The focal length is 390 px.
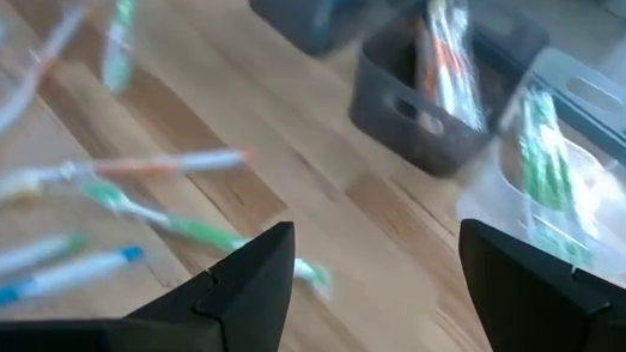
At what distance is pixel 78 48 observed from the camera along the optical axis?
1.221 feet

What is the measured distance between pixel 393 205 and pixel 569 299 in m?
0.280

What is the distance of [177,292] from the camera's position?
6.8cm

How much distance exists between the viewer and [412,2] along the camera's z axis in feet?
1.248

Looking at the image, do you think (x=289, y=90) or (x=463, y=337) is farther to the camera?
(x=289, y=90)

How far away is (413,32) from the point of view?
1.334ft

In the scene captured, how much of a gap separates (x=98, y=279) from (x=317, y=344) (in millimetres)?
153

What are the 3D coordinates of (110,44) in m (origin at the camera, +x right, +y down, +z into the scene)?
(-0.190, -0.124, 0.381)

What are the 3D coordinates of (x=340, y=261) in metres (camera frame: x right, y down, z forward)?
(0.022, 0.067, 0.304)

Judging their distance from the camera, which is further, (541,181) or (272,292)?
(541,181)

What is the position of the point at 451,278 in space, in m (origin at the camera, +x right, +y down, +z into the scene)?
(0.114, 0.084, 0.311)

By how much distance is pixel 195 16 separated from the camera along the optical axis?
421 mm

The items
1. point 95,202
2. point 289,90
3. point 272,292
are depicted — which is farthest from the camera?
point 289,90

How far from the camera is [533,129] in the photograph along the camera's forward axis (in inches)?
14.60

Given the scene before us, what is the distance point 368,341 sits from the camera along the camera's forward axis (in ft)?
0.906

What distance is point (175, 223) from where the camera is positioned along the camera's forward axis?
30.0cm

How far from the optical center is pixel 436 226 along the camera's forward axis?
1.094 ft

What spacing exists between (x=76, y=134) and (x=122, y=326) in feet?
1.109

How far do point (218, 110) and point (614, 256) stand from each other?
397 mm

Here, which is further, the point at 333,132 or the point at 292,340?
the point at 333,132

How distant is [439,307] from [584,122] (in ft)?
0.909

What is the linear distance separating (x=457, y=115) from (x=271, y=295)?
0.921 ft

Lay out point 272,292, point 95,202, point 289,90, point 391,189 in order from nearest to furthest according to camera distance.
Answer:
point 272,292, point 95,202, point 391,189, point 289,90
